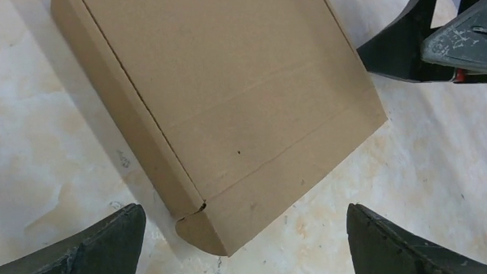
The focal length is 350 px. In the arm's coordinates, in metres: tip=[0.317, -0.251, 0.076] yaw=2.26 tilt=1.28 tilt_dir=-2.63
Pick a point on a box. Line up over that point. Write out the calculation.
Box: at (215, 53)
Where the gripper would land: (209, 226)
Error right in the picture ≈ -0.005 m
Error up in the picture ≈ 0.100 m
Picture right, in the arm's axes = (cos(yaw), sin(yaw)) = (cos(2.26), sin(2.26)) = (-0.636, 0.772)
Picture up, in the arm's axes = (-sin(yaw), cos(yaw)) = (-0.772, -0.636)
Move = error right × picture right + error up × picture up = -0.005 × (-0.636, 0.772) + 0.100 × (-0.772, -0.636) = (-0.074, -0.067) m
New position = tip + move = (0.317, -0.251) + (-0.074, -0.067) = (0.243, -0.318) m
Distance to move = √((-0.074)² + (-0.067)²) = 0.100 m
Lined up to begin with (within 0.02 m)? 0.100 ≥ 0.02, so no
